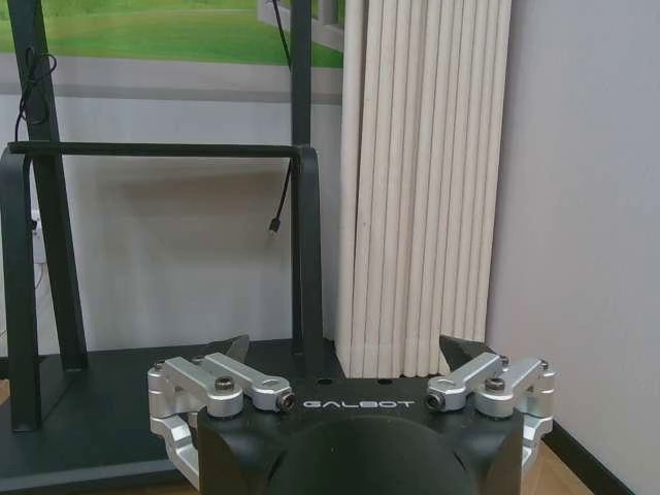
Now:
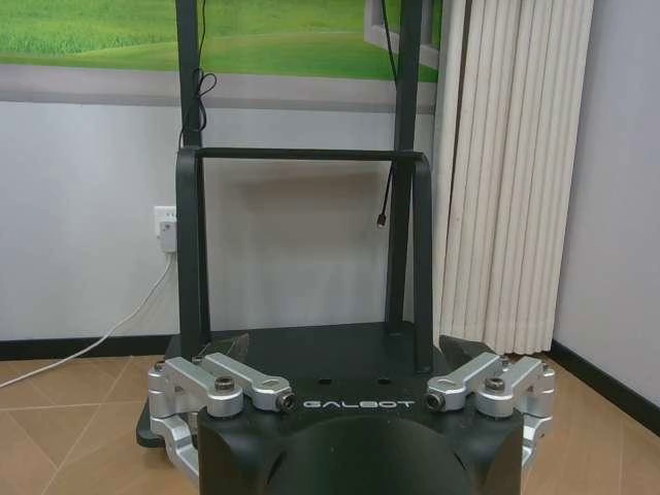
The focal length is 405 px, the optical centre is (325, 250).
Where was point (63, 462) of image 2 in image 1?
out of view
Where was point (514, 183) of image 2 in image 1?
[429, 183]
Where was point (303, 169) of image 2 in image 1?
[193, 168]
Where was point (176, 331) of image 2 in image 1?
[56, 351]
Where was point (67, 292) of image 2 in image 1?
out of view
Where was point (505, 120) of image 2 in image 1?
[416, 110]
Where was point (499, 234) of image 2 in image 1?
[415, 242]
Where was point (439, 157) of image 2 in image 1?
[342, 153]
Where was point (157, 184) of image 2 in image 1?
hidden
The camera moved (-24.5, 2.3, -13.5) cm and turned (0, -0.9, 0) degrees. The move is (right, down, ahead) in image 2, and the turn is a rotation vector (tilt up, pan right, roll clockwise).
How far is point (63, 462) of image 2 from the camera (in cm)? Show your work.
Match in image 1: out of view, so can't triangulate
Estimated depth ≈ 77.2 cm
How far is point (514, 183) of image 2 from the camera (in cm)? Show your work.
Match in image 1: (429, 183)
Lens distortion: small
Without the rotation = (429, 183) rotated by (0, 0.9, 0) degrees = (436, 183)
Parallax in x = 436 - 514 = -78 px
Pixels from centre = 436 - 325 = 111 px
Depth = (focal length * move right - pixels from centre * move ahead) / parallax = (405 * (-24.5) - 111 * (-13.5)) / (-78) = (-9922.5 - (-1498.5)) / (-78) = -8424 / (-78) = 108.0 cm
